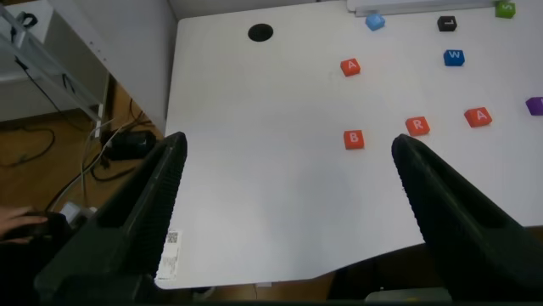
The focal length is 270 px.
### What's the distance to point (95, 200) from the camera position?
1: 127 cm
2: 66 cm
1

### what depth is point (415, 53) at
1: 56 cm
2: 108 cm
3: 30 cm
1

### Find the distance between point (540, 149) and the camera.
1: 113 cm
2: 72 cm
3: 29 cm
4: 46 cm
4

